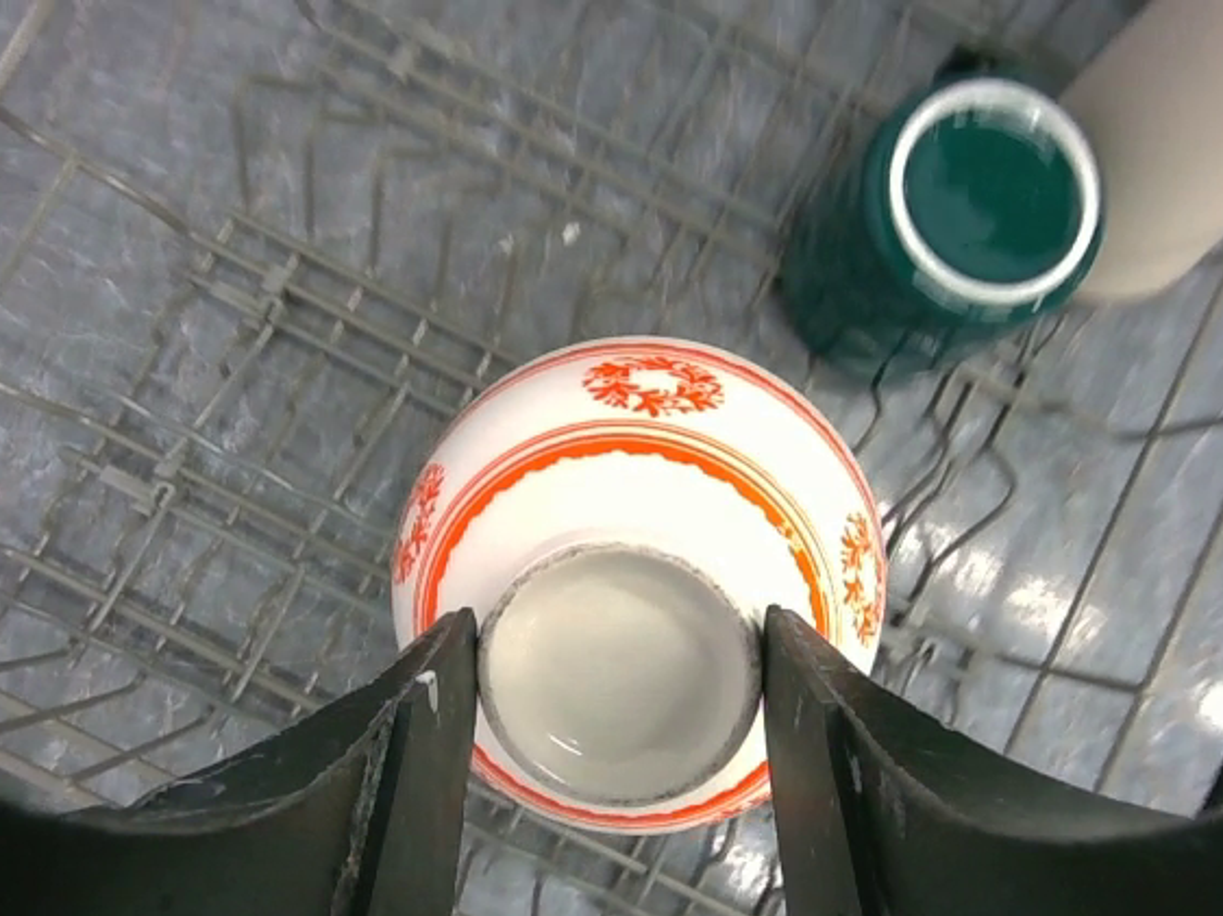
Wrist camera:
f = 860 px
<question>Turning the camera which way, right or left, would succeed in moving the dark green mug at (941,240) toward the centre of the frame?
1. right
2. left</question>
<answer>1. right</answer>
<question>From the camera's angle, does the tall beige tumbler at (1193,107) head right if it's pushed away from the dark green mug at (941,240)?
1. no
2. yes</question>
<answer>2. yes</answer>
